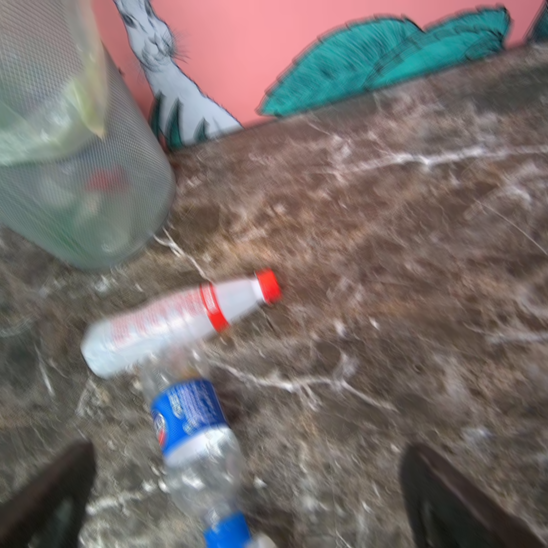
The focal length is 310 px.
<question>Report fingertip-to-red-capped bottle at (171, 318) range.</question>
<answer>216 millimetres.</answer>
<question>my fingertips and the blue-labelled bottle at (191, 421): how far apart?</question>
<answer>160 millimetres.</answer>
